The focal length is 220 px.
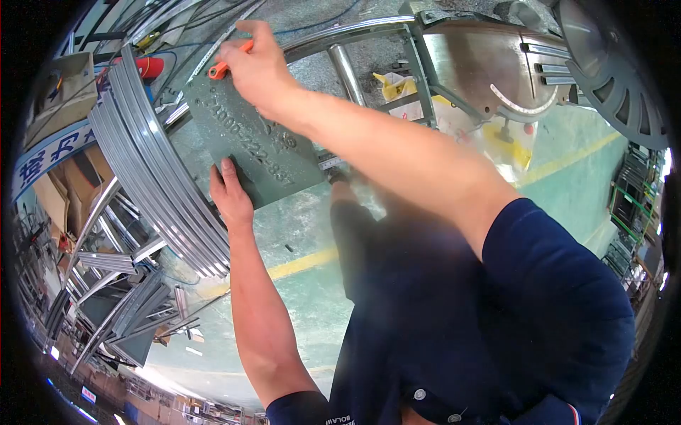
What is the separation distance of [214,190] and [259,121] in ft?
0.46

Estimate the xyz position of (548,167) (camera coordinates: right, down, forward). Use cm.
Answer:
(194.6, -52.7, 134.0)

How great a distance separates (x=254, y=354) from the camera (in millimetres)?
258

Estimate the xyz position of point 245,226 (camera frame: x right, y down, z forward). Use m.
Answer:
(-0.172, 0.007, 0.353)

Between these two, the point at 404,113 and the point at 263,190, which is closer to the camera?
the point at 263,190

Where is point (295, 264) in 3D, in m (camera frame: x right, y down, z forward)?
(-0.346, 0.298, 1.489)

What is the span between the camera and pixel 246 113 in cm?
28.7

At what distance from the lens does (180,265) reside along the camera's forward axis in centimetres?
138.7

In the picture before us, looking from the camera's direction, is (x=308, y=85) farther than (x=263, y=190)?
Yes

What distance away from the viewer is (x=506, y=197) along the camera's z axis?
0.631 ft

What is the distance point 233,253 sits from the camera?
33.8 cm

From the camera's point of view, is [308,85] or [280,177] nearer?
[280,177]

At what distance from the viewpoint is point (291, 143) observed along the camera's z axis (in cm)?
33.0

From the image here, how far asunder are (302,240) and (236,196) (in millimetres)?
1081

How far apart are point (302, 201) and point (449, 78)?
3.459ft

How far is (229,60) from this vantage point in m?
0.17

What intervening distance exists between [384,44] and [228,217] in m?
0.44

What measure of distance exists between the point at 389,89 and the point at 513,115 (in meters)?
0.34

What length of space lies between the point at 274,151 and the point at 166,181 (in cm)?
26.6

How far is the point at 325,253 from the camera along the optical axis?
1559mm

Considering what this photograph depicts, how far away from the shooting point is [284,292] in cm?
162.0
